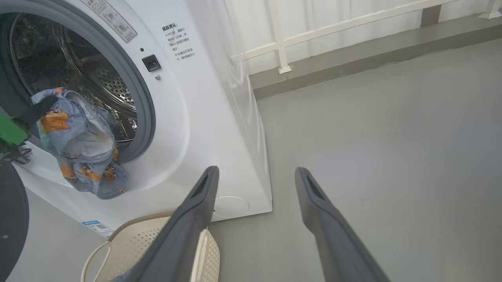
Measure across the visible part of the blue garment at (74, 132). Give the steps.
Real span ≈ 19.6 cm
Endpoints: (62, 87), (92, 193)
Apparent span = √((92 − 62)² + (193 − 87)²) = 110 px
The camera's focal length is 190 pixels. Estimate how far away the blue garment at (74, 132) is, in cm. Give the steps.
Distance = focal length × real span / apparent span = 190 × 19.6 / 110 = 33.9 cm
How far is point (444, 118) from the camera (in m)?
0.589
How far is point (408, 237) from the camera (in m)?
0.386
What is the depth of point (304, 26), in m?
0.972
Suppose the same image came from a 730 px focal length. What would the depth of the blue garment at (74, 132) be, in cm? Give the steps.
Distance = focal length × real span / apparent span = 730 × 19.6 / 110 = 130.1 cm
